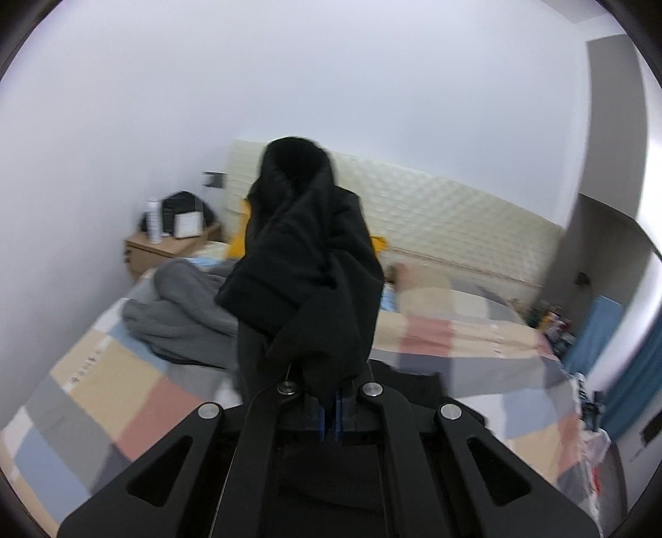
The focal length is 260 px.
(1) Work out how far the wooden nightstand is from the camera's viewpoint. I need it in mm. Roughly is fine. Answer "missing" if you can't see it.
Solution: Approx. 976 millimetres.
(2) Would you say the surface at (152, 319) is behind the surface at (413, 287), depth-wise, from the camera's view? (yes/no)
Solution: No.
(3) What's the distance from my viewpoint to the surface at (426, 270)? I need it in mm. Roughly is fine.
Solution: Approx. 1043 millimetres.
